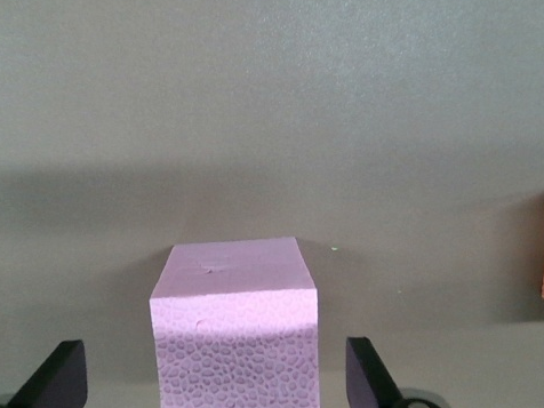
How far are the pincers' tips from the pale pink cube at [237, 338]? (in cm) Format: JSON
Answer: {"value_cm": 1.1}
